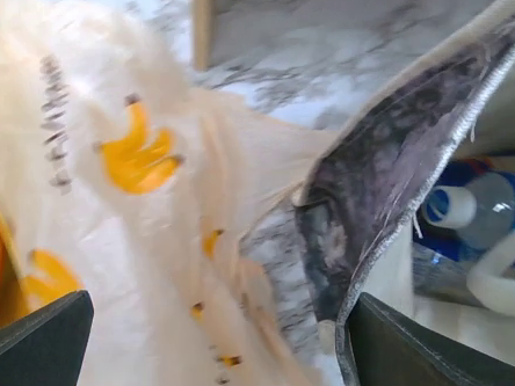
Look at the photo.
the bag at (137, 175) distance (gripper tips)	119 mm
